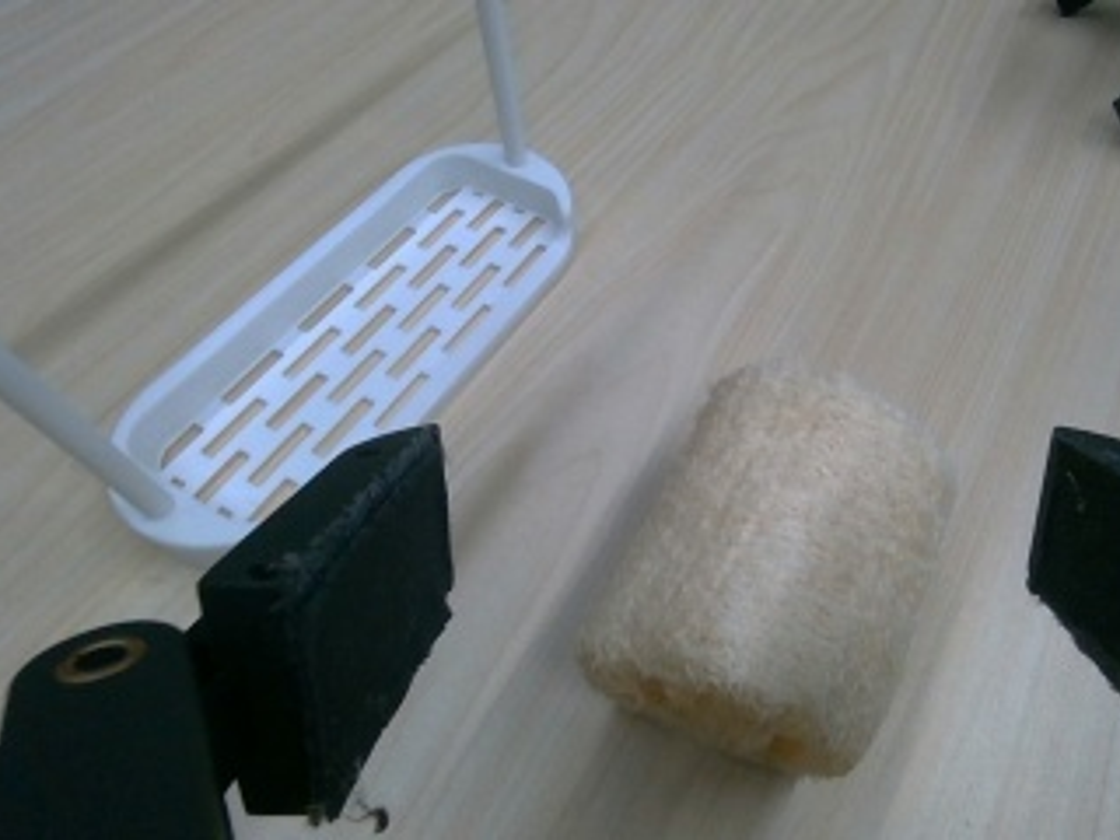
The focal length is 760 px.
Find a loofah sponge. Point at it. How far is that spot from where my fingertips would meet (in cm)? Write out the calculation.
Where the fingertips would meet: at (740, 470), depth: about 11.4 cm
Loofah sponge: at (754, 617), depth: about 13.6 cm
Forward = object depth - fingertip depth = 13.6 - 11.4 = 2.2 cm
Right of the fingertips: about 0.4 cm
Down from the fingertips: about 2.8 cm
Total distance = sqrt(forward^2 + right^2 + down^2) = sqrt(2.2^2 + 0.4^2 + 2.8^2) = 3.6 cm
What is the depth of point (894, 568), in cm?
15.3
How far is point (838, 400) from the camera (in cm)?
16.3
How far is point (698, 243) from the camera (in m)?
0.270
